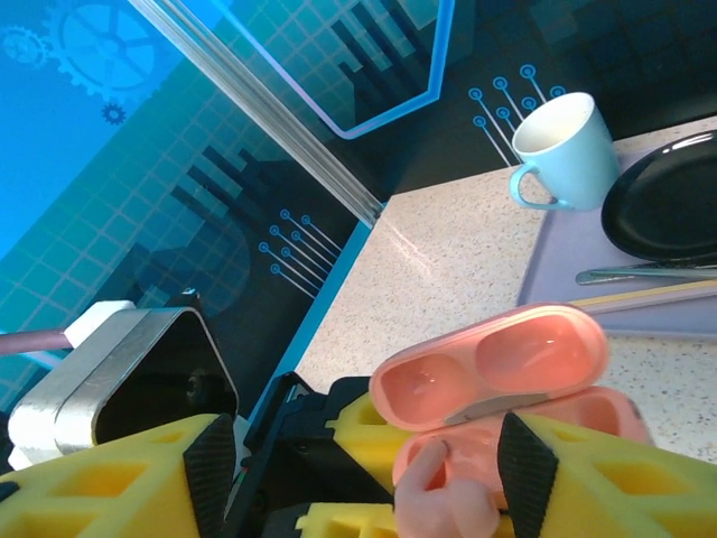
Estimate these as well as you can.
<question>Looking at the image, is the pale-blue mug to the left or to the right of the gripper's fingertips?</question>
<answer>right</answer>
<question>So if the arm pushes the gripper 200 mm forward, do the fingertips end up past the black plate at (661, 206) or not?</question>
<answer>no</answer>
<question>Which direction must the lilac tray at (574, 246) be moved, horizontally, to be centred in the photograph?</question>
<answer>left</answer>
